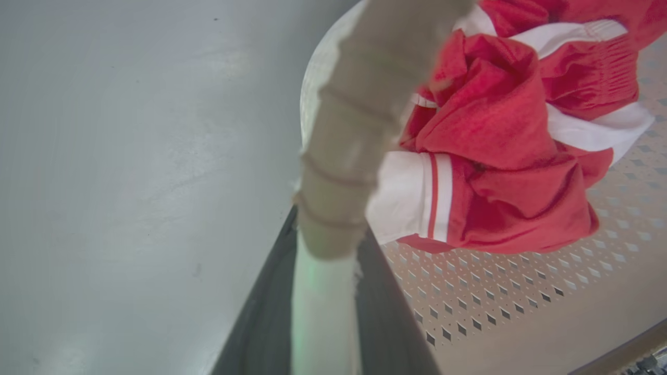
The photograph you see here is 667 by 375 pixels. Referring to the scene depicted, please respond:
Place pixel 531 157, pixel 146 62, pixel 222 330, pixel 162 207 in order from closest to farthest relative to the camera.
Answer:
pixel 531 157 → pixel 146 62 → pixel 162 207 → pixel 222 330

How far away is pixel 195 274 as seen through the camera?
0.246 meters

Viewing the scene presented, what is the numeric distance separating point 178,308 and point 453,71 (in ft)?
1.062

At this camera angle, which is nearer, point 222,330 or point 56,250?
point 56,250

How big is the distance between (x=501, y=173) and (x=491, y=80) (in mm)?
54

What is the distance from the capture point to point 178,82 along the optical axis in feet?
0.605

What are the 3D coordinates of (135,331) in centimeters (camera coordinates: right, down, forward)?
(-20.9, 16.2, 26.0)

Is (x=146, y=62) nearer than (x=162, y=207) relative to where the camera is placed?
Yes

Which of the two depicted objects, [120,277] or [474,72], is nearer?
[474,72]

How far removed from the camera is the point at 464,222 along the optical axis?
15.7 cm

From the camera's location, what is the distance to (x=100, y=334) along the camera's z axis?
0.835 ft

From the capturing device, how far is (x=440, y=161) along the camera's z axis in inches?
6.18

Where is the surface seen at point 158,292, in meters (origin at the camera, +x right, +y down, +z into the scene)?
(-0.171, 0.112, 0.246)

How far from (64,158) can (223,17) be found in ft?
0.549

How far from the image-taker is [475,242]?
0.507ft

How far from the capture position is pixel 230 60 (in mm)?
186

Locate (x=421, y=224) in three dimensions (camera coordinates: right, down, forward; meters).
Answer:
(0.057, 0.029, 0.163)

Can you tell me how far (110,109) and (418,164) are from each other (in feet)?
0.745

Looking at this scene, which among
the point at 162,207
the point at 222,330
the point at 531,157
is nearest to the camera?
the point at 531,157

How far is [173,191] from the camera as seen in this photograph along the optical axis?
0.692 ft

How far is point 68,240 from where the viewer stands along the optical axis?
0.688 feet

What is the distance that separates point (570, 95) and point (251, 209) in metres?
0.250

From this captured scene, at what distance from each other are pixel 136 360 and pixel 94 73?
1.004 ft
